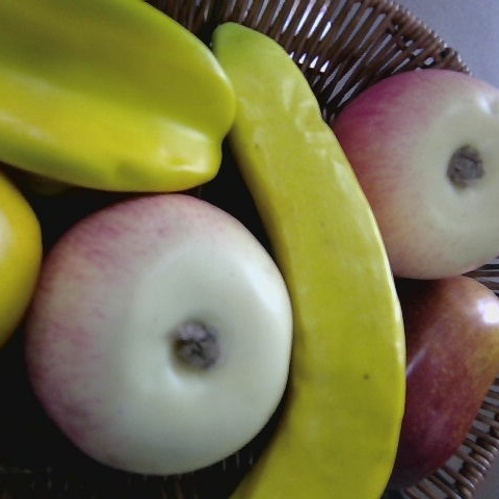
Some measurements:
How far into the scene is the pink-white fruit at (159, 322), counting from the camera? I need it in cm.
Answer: Looking through the camera, the pink-white fruit at (159, 322) is about 11.6 centimeters away.
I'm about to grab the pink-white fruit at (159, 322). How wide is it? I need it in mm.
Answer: The breadth of the pink-white fruit at (159, 322) is about 69 millimeters.
